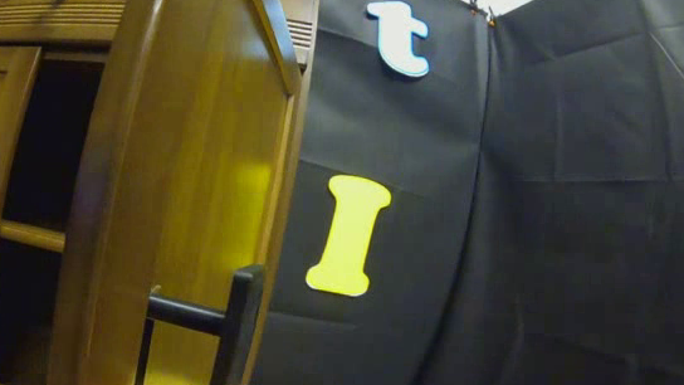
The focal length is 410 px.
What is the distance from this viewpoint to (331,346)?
2.730ft

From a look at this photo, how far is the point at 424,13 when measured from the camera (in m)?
0.931

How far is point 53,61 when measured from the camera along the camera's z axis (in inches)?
11.91

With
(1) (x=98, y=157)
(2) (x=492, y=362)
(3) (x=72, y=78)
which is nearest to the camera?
(1) (x=98, y=157)

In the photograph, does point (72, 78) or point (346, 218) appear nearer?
point (72, 78)

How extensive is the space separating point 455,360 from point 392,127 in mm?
593

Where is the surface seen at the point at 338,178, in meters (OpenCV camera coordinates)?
(-0.006, -0.034, 0.838)

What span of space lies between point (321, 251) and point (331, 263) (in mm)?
38

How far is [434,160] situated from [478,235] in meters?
0.216

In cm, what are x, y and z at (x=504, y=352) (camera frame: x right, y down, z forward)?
(35.2, 33.9, 70.2)

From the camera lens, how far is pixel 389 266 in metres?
0.866

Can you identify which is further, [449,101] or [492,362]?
[449,101]

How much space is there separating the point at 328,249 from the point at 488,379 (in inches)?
18.43

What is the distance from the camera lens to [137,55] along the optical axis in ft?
0.357

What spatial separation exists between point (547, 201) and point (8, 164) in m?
0.852

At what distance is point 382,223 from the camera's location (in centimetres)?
86.2

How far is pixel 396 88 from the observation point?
88.6 centimetres

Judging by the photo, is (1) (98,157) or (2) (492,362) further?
(2) (492,362)

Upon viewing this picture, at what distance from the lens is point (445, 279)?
35.71 inches

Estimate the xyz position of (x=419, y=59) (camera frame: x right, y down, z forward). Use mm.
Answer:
(203, -348, 903)

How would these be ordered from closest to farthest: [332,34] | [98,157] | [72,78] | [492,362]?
[98,157]
[72,78]
[492,362]
[332,34]

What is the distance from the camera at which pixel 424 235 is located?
0.890 m

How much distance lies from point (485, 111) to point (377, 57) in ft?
1.012
